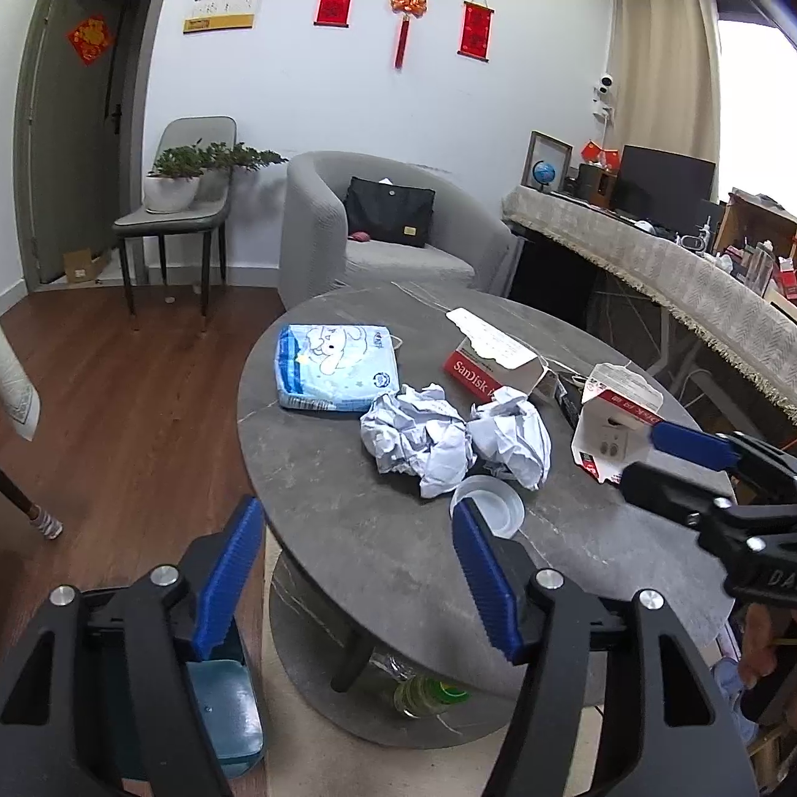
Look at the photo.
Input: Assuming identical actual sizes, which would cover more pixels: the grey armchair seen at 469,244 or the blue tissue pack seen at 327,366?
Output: The blue tissue pack
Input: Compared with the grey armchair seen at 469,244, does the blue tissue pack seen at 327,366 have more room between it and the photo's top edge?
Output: Yes
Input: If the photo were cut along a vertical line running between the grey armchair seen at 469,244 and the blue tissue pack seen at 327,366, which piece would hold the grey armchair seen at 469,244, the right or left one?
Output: Right
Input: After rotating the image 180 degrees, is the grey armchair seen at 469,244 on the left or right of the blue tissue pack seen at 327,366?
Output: Left
